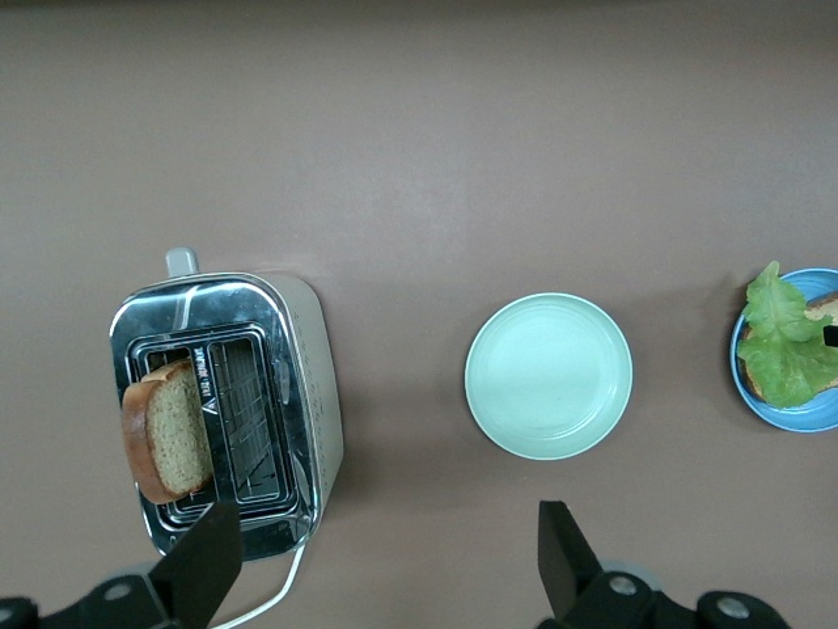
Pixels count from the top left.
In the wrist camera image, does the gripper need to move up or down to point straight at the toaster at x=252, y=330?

up

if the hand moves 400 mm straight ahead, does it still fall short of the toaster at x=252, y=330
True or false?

False

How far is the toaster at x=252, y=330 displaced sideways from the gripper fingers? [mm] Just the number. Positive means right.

-131

